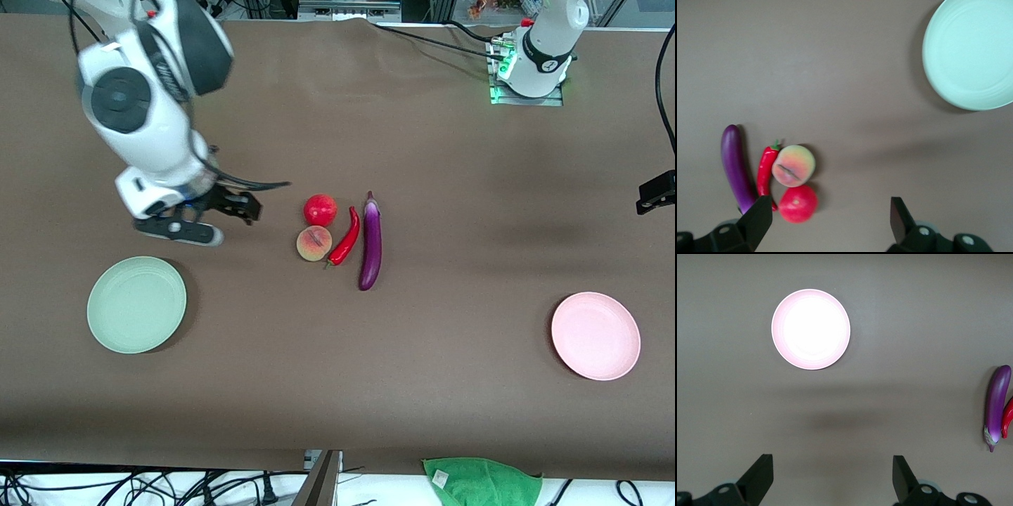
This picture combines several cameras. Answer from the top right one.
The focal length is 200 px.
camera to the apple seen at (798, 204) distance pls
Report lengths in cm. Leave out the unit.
39.4
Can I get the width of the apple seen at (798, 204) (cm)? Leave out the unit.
7.1
